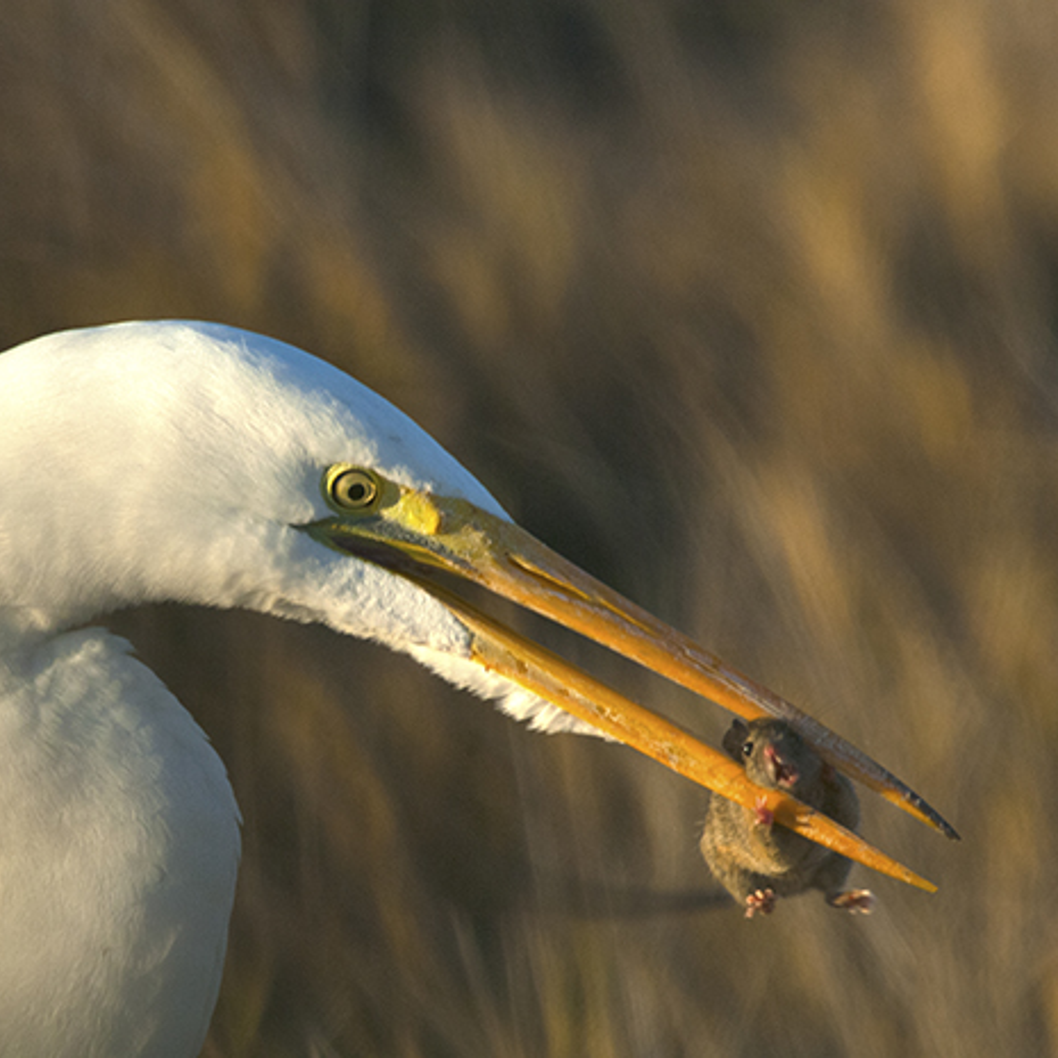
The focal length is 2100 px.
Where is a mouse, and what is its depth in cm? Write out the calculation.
Location: (772, 845)
Endpoints: (761, 720), (792, 895)
Size in pixels = √((792 - 761)² + (895 - 720)²) = 178 px
True size ≈ 3.8 cm
Distance = focal length · true size / size in pixels = 2100 · 3.8 / 178 = 44.8 cm
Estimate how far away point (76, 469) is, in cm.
40.2
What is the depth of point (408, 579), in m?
0.422
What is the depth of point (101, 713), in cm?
42.0
